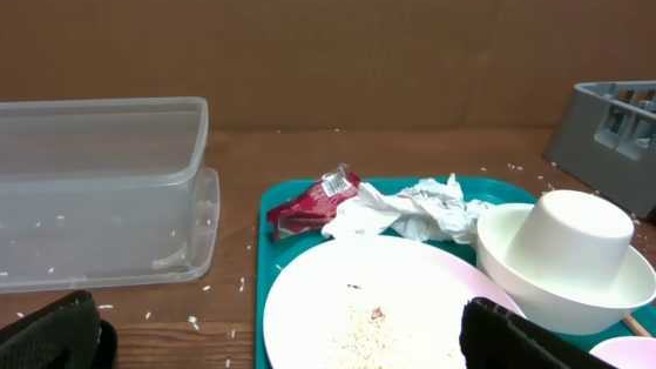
If this photo were printed on thin paper and viewed from the front, which side would the cup be on, right or left?
Right.

If a robot used the cup's position as its estimate of where the tissue is, which way would that estimate be off in the image, right or left?
Right.

If a robot asked for the rightmost of the tissue and the red wrapper picked the tissue, did it make a mistake?
No.

